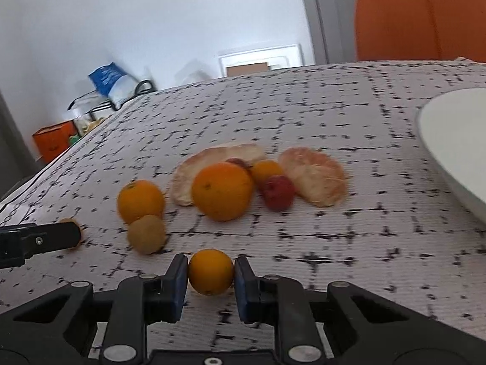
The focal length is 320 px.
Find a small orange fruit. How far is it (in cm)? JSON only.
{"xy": [211, 272], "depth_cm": 12.1}
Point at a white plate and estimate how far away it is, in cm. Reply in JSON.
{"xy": [466, 158], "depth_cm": 18.3}
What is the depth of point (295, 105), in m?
0.346
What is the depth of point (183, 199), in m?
0.247
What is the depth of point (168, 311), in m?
0.091
